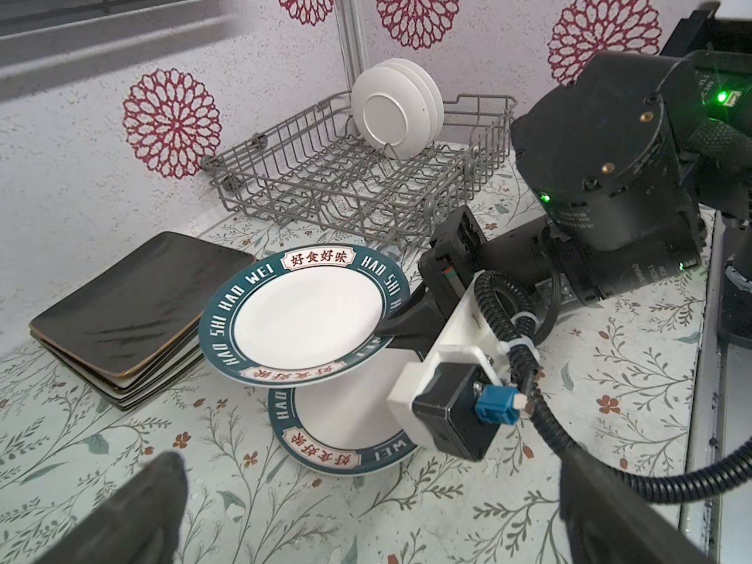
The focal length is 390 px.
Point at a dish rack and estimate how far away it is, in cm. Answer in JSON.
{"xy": [307, 172], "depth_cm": 84.4}
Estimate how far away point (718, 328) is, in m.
0.38
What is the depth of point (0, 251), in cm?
53.5
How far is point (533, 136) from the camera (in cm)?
17.3
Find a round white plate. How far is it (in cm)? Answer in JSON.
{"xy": [389, 103], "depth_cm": 70.6}
